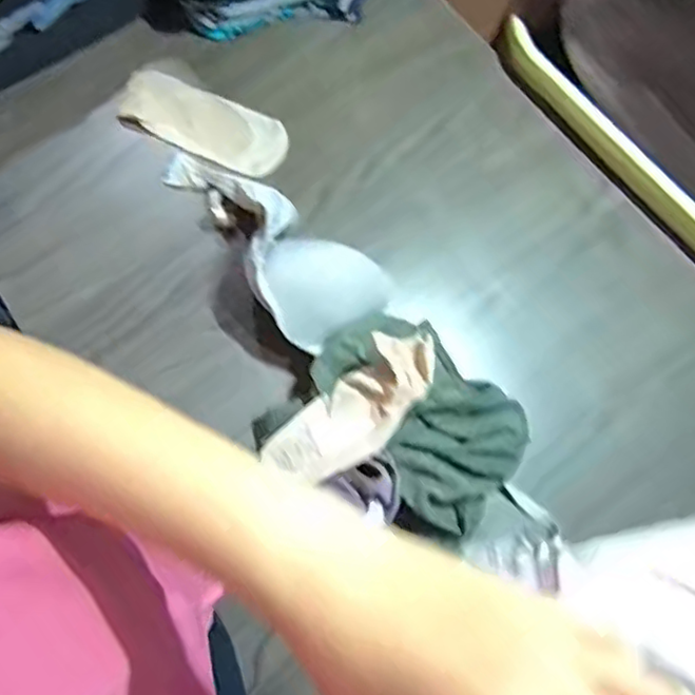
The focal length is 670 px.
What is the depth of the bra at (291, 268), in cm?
64.0
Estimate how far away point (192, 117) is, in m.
0.716
